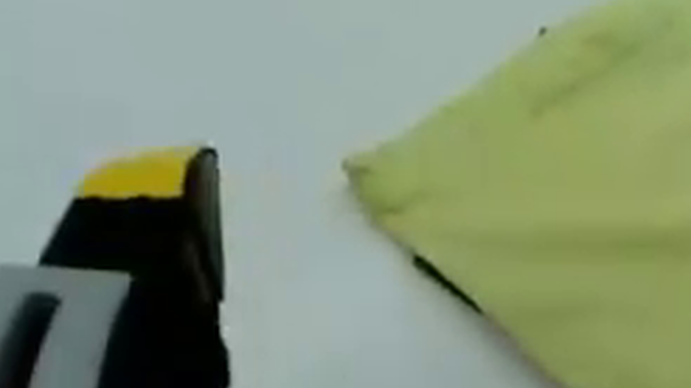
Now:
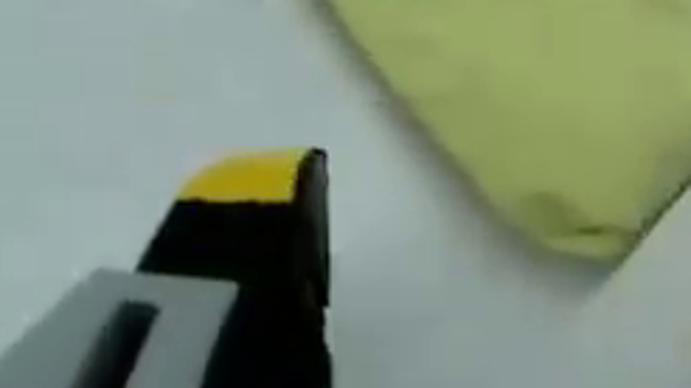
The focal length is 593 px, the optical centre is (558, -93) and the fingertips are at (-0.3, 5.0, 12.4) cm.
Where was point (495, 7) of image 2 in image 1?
[685, 300]
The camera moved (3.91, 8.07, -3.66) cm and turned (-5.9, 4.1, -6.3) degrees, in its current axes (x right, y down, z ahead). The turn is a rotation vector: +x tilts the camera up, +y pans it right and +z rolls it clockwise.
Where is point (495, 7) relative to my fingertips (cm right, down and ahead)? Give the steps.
Same point in image 1: (685, 300)
Lens distortion: too large to triangulate
Estimated depth ≈ 21.5 cm
Right of the camera = (x − centre x) × depth ÷ focal length = (495 − 558) × 21.5 ÷ 593 = -2.3 cm
Down from the camera = (y − centre y) × depth ÷ focal length = (7 − (-93)) × 21.5 ÷ 593 = 3.6 cm
From the fingertips = (right, down, depth) − fingertips = (-2.3, 3.6, 21.5) − (-0.3, 5.0, 12.4) = (-2.0, -1.4, 9.1) cm
Between the fingers? no
